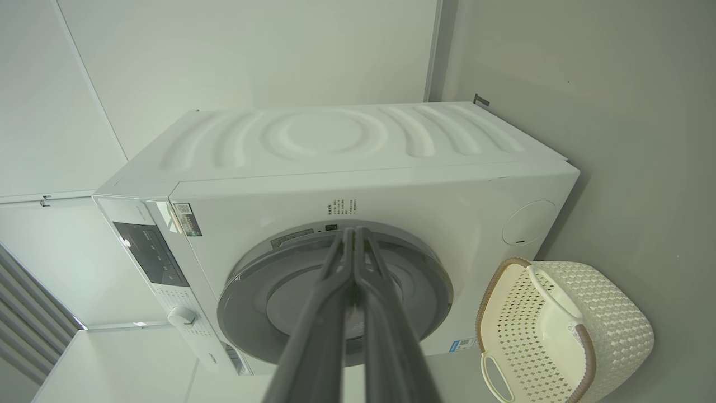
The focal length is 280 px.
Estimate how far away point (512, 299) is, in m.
0.58
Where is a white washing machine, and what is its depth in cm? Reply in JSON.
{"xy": [227, 206], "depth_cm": 41.2}
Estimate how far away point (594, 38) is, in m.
0.45
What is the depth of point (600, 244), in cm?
45.9
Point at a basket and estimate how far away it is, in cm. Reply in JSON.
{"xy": [555, 347], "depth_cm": 56.5}
